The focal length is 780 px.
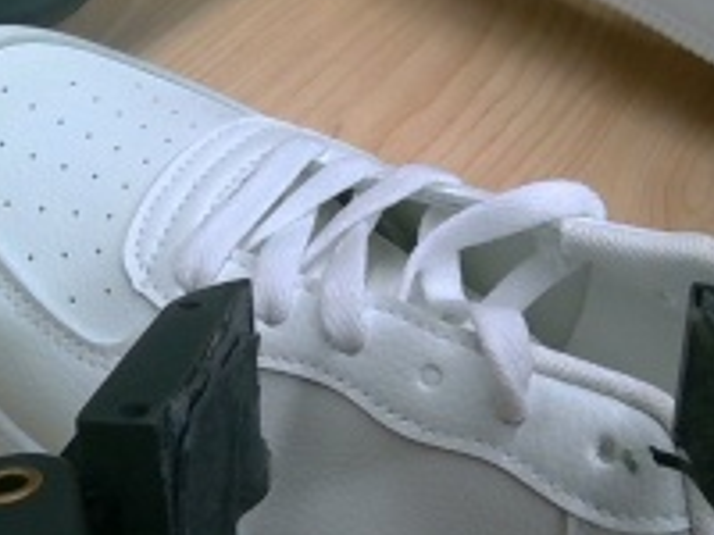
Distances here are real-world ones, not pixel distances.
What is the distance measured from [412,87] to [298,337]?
0.609ft

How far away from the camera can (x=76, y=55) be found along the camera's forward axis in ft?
0.618

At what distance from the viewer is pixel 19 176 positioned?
0.539 feet

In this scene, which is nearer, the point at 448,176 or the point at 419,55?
the point at 448,176

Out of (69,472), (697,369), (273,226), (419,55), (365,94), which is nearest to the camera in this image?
(69,472)

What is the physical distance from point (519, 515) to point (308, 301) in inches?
2.13

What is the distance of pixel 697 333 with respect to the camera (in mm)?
97

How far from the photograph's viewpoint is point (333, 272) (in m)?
0.145

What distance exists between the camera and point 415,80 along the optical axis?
310 mm

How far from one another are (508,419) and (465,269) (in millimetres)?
44

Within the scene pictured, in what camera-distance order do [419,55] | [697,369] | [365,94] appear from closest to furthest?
[697,369]
[365,94]
[419,55]

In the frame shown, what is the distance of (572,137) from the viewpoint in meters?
0.322

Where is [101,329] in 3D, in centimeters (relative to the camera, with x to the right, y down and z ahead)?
(-4.9, 1.2, 15.2)

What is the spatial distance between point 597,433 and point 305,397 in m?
0.053

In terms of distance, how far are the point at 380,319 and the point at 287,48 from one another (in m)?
0.183

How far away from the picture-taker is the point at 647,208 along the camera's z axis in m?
0.311

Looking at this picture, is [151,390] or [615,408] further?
[615,408]

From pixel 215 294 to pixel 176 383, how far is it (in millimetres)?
24

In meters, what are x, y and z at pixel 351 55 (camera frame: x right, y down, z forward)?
(-0.002, -0.081, 0.306)

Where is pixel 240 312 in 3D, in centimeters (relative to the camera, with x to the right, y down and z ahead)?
(-1.5, 0.6, 10.0)

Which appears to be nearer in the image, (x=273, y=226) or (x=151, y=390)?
(x=151, y=390)

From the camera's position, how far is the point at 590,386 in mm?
126

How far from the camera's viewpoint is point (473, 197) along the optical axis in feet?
0.520
